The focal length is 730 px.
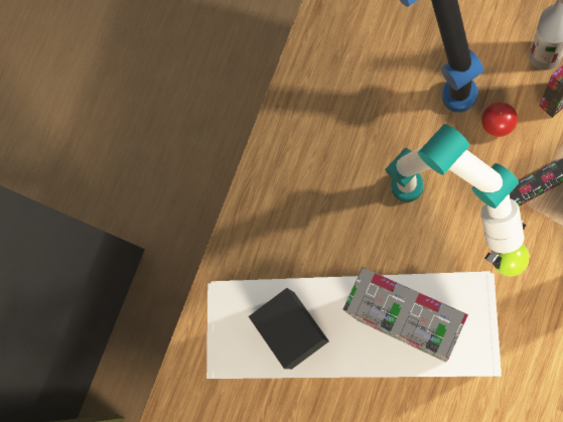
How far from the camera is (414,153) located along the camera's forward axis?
4.560 feet

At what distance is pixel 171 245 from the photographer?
2.510m

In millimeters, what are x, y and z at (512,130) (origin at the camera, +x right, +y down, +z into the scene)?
(542, -189, 1709)

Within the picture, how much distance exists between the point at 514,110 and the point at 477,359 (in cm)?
78.4

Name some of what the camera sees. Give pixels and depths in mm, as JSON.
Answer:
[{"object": "box", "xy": [405, 314], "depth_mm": 945}]

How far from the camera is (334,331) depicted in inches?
46.06

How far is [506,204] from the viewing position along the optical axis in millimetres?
1409

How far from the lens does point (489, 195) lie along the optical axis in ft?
4.492

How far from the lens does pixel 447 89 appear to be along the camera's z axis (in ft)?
5.813

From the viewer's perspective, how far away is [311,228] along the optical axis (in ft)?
5.905

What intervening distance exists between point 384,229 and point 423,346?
0.845 metres

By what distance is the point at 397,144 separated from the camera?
1803 mm

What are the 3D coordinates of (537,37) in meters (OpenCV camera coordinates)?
(0.582, -0.394, 1.659)
